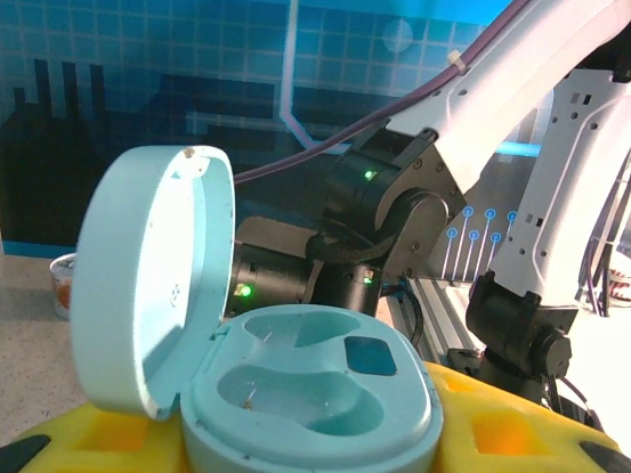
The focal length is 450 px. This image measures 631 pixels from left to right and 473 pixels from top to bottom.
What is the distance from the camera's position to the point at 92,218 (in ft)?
0.213

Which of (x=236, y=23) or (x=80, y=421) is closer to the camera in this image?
(x=80, y=421)

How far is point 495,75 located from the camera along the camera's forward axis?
28.2 centimetres

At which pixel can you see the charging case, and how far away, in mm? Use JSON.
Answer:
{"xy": [310, 401], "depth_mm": 74}

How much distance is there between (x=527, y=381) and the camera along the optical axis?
16.47 inches

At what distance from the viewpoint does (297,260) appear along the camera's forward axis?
0.263 meters

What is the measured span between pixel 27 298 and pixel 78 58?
0.359m

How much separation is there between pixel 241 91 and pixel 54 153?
1.069ft

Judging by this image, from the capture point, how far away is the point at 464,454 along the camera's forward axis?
65mm

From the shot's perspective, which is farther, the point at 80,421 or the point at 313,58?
the point at 313,58

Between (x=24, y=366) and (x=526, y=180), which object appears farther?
(x=526, y=180)

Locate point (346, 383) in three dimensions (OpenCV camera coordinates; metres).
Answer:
(0.005, 0.024, 0.074)

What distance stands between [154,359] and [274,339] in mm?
24

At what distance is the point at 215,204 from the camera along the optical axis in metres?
0.114

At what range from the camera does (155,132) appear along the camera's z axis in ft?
2.264

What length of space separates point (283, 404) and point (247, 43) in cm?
65.5

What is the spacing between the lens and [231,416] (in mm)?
66

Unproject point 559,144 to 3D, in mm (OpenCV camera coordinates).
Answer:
(203, -77, 370)
